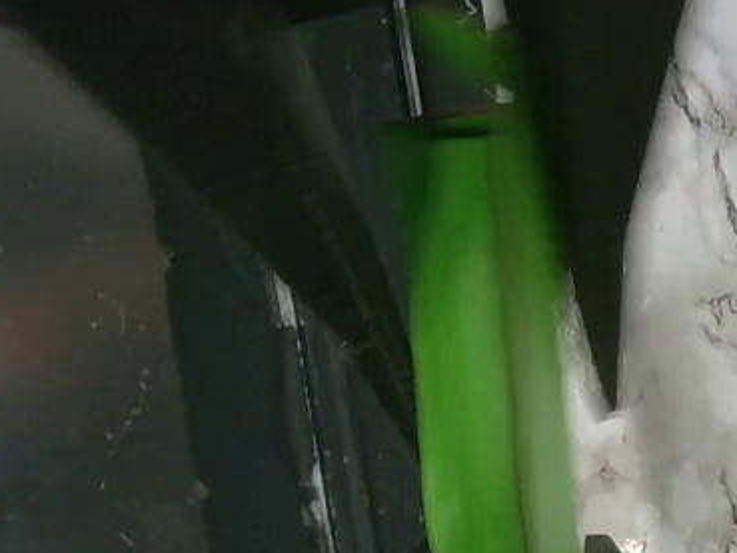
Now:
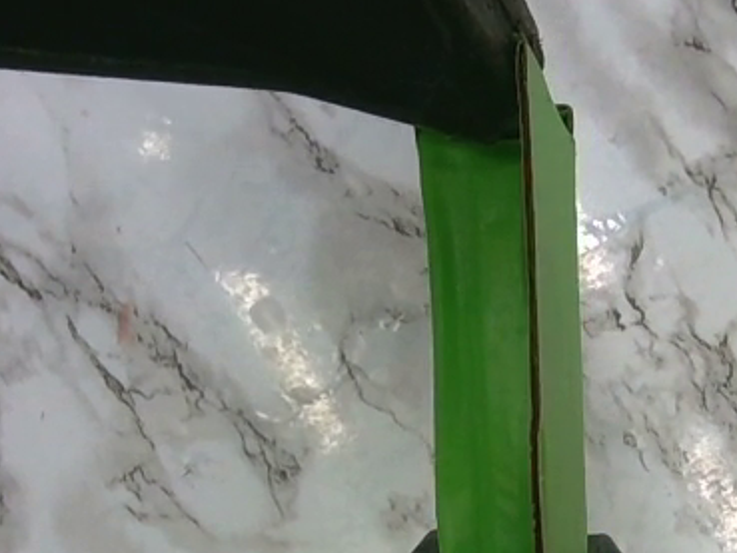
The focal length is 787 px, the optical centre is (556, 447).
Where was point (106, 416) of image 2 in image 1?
[717, 243]
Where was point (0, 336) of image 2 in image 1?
[653, 150]
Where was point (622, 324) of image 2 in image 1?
out of view
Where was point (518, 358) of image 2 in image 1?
moved
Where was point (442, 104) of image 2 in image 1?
moved
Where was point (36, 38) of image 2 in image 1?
moved
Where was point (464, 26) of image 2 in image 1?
moved
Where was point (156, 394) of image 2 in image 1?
out of view
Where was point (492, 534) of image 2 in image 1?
moved
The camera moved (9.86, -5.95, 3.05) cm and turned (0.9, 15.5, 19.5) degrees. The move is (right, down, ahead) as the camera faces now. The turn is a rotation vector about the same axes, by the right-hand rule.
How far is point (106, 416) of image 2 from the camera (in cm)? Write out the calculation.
In image 1: (717, 243)
Lens distortion: small
Corrected for the turn = (717, 243) rotated by (-0.9, -15.5, -19.5) degrees = (431, 252)
Disparity in x = 431 - 106 = 325 px
Pixels from centre = 431 - 556 = -125 px
Depth = (focal length × move right - pixels from centre × move ahead) / disparity = (787 × 9.86 - (-125) × 3.05) / 325 = (7759.82 - (-381.25)) / 325 = 8141.07 / 325 = 25.0 cm
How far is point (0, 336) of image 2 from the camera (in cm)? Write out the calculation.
In image 1: (653, 150)
Lens distortion: too large to triangulate
Depth ≈ 24.4 cm
